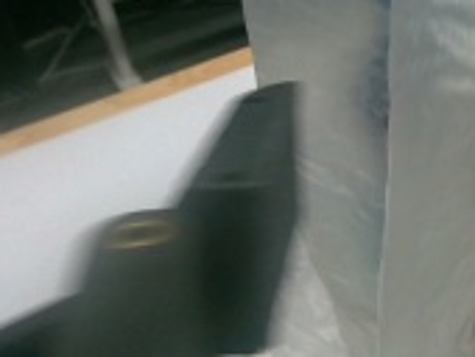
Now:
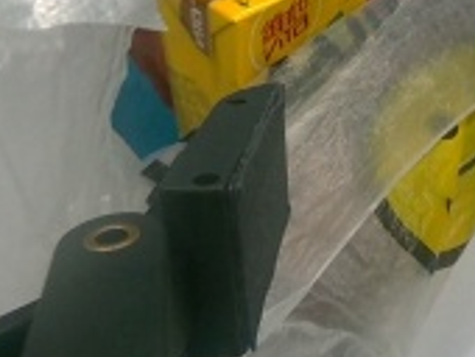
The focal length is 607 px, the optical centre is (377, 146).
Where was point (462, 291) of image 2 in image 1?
out of view
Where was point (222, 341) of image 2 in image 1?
on the gripper
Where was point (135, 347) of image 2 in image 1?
on the gripper
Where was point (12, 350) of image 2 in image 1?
on the gripper
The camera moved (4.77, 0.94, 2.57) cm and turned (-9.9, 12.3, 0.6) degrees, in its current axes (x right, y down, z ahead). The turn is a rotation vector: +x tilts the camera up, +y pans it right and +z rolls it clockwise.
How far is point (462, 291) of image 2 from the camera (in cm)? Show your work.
In image 1: out of view, so can't triangulate
Estimated depth: about 24.5 cm
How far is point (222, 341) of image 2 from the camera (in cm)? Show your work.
In image 1: it moves with the camera, so can't triangulate
Estimated depth: about 8.3 cm
